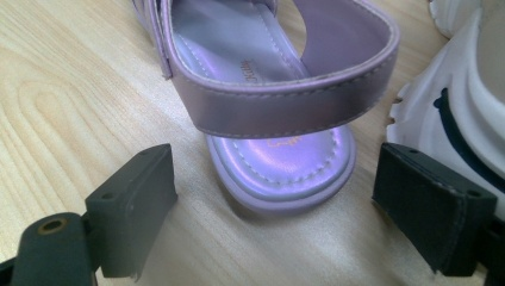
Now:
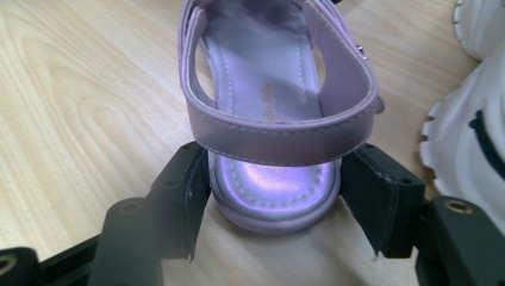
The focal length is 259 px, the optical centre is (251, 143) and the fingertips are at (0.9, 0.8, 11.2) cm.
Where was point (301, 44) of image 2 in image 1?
[262, 14]
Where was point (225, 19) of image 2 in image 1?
out of view
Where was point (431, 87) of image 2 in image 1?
[403, 68]
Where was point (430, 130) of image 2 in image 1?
[397, 112]
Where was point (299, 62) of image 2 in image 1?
[268, 33]
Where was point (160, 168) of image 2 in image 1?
[106, 159]
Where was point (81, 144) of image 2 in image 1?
[17, 133]
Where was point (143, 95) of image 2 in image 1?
[92, 79]
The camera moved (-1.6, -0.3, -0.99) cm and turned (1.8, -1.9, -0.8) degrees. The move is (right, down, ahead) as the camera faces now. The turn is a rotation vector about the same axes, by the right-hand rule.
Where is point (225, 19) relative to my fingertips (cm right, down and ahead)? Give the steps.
Same point in image 1: out of view, so can't triangulate
Depth ≈ 12.6 cm
Right of the camera = (x − centre x) × depth / focal length = (225 − 251) × 12.6 / 259 = -1.3 cm
Down from the camera = (y − centre y) × depth / focal length = (19 − 143) × 12.6 / 259 = -6.0 cm
From the fingertips = (right, down, depth) − fingertips = (-1.3, -6.0, 12.6) − (0.9, 0.8, 11.2) = (-2.2, -6.8, 1.4) cm
Between the fingers? no
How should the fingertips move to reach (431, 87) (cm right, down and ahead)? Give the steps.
Same point in image 1: (403, 68)
Lens distortion: small
With the camera's turn undone = (403, 68) rotated by (-1.8, 1.9, 0.8) degrees = (414, 78)
Parallax in x = 414 − 431 = -17 px
Pixels from centre = 414 − 251 = 163 px
Depth = (focal length × move right − pixels from centre × move ahead) / parallax = (259 × (-1.6) − 163 × (-0.99)) / (-17) = (-414.4 − (-161.37)) / (-17) = -253.03 / (-17) = 14.9 cm
Right of the camera ≈ 10.5 cm
Down from the camera ≈ -3.3 cm
From the fingertips = (right, down, depth) − fingertips = (10.5, -3.3, 14.9) − (0.9, 0.8, 11.2) = (9.6, -4.1, 3.7) cm
Between the fingers? no
